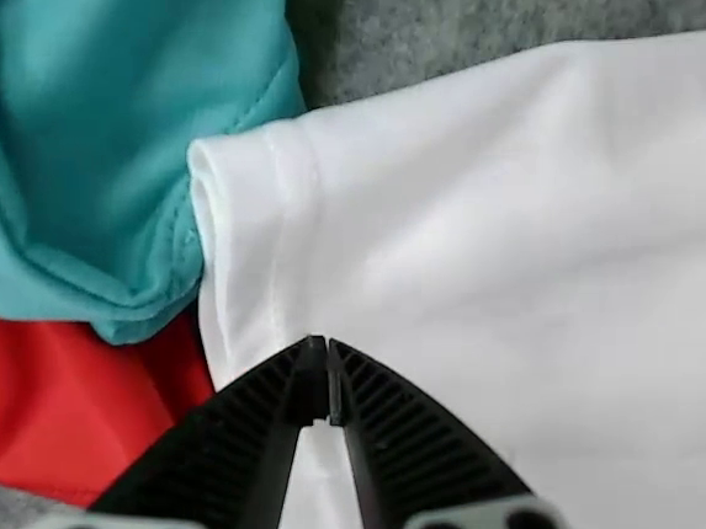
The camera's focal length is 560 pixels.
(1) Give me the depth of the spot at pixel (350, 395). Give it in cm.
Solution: Around 10.7 cm
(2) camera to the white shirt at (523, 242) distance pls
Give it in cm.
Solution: Around 13.4 cm
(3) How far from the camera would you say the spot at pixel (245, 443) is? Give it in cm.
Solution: Around 9.4 cm
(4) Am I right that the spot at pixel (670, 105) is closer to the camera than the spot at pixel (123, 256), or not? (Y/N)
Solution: N
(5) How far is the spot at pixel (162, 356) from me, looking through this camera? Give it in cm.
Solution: Around 13.0 cm
